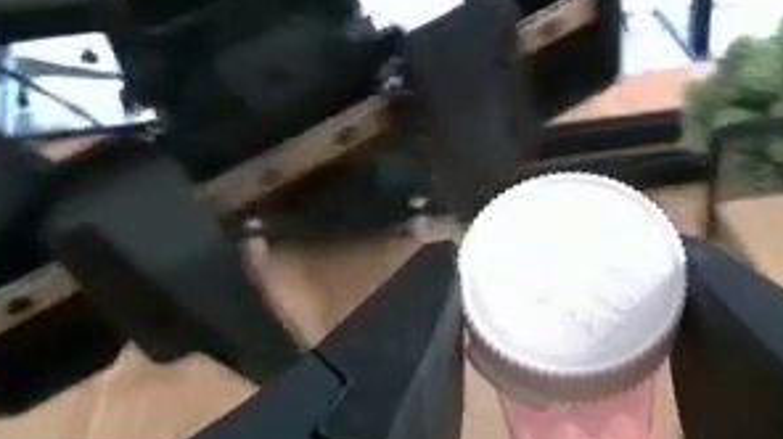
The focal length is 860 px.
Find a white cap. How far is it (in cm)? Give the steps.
Pixel: (570, 260)
Edge pixels: (562, 176), (585, 399)
Span in the image = √((585 − 562)² + (399 − 176)²) = 224 px
True span ≈ 2.6 cm
Depth = focal length × true span / span in the image = 860 × 2.6 / 224 = 10.0 cm
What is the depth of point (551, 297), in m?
0.096
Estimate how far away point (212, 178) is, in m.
0.190
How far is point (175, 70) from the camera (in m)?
0.197
